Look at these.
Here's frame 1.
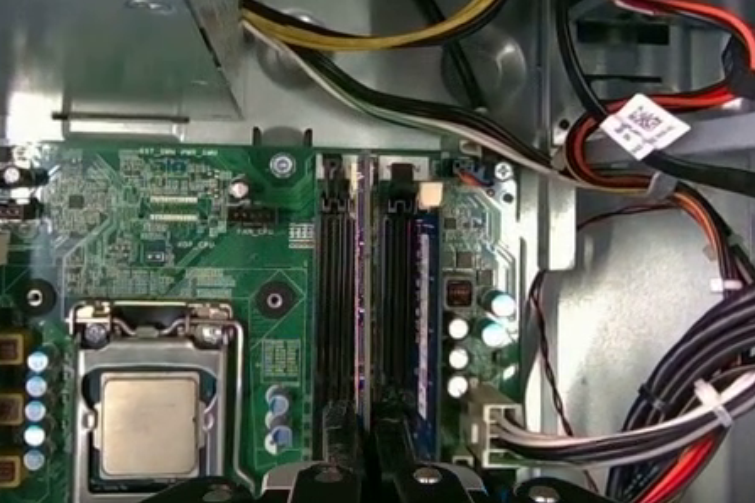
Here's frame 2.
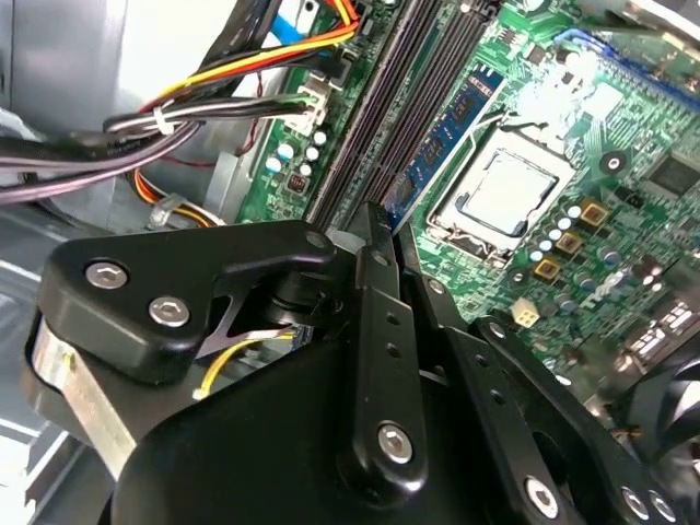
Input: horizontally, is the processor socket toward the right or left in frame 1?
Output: left
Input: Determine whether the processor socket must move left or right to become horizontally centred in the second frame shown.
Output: left
